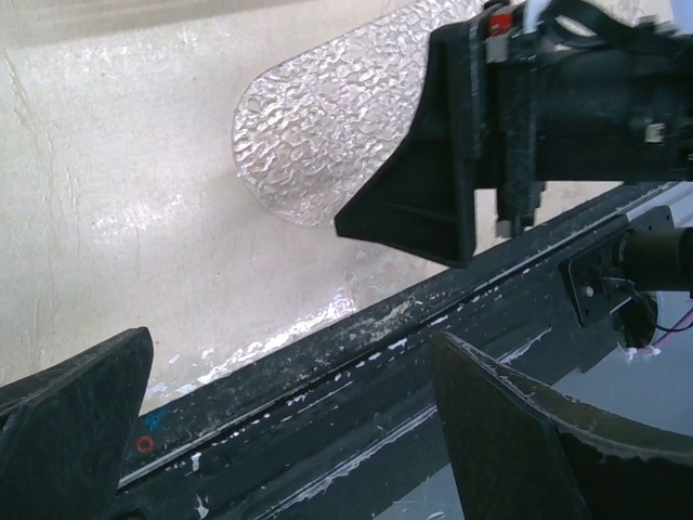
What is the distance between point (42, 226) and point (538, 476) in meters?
0.264

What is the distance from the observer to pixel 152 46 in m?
0.278

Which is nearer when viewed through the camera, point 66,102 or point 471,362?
point 471,362

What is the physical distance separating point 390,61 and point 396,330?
0.697 feet

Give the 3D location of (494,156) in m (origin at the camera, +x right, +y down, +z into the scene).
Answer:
(0.062, -0.044, 0.203)

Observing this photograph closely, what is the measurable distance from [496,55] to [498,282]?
280 millimetres

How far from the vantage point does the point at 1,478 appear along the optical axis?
0.072m

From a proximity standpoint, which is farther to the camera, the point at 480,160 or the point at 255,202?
the point at 255,202

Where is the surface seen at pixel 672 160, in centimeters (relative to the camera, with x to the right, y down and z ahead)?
(12.5, -3.8, 18.7)

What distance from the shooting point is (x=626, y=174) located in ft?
0.649

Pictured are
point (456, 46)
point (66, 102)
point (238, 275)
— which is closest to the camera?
point (456, 46)

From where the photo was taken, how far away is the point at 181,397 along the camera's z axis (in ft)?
0.924

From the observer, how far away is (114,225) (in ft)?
0.866

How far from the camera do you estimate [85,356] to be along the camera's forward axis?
110 mm

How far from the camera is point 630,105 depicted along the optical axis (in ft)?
0.597

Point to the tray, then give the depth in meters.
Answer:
(325, 130), 0.340 meters

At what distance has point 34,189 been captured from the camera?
0.243 meters

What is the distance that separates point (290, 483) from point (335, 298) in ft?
0.426
